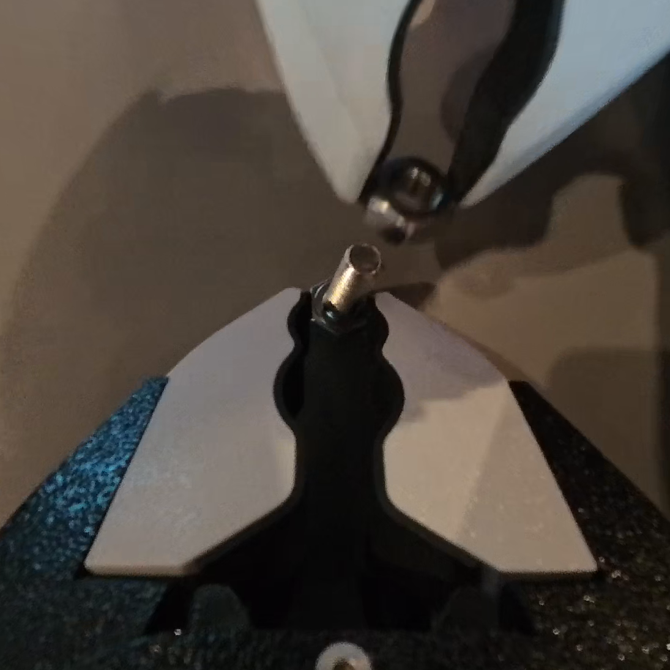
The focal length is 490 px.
[request] nearer the camera? the surface at column 85, row 595 or the surface at column 97, row 302
[reply] surface at column 85, row 595
[request] From where this photo was taken, how far away is the surface at column 253, row 502? In cm, please. Leave out the unit.
[reply] 7.2
[request] Let me know the depth of the surface at column 557, row 62. In cm, please. Leave out the unit.
[reply] 7.2
[request] For the surface at column 532, row 596 and the surface at column 583, row 300, which is farther from the camera?
[reply] surface at column 583, row 300
[request] Can you tell how far the surface at column 665, row 128 is from the camera? In cm, please. Leave out the unit.
[reply] 19.6
[request] Let me check the distance from the surface at column 532, row 596 to the surface at column 665, row 128. In cm, please. Leave out the unit.
[reply] 20.8
[request] how far is it the surface at column 97, row 302 to the surface at column 583, row 300
In cm, please. Leave out the unit.
[reply] 15.4
